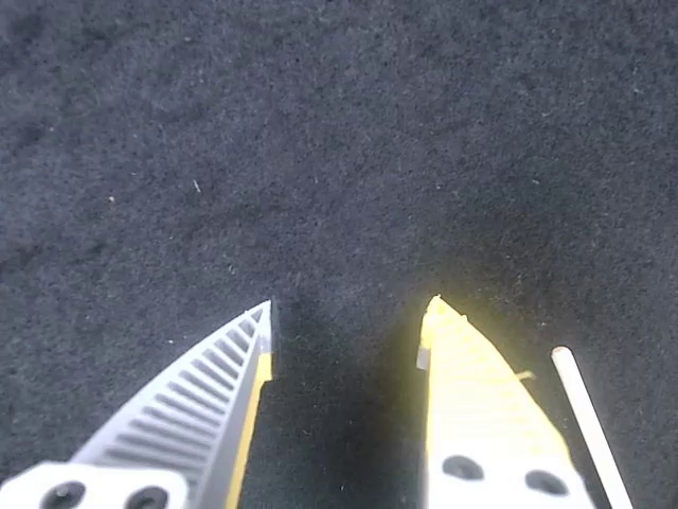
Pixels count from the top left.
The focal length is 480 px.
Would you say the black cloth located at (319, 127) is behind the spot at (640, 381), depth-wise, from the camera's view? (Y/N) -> N.
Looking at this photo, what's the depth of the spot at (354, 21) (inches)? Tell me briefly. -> In camera coordinates, the spot at (354, 21) has a depth of 5.1 inches.
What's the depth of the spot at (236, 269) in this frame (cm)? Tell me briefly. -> The spot at (236, 269) lies at roughly 13.2 centimetres from the camera.
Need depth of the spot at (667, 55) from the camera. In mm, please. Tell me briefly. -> The distance between the lens and the spot at (667, 55) is 145 millimetres.
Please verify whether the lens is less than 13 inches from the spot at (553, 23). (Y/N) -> Y.
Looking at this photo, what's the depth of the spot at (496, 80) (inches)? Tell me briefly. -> Along the camera's viewing axis, the spot at (496, 80) is 5.4 inches out.
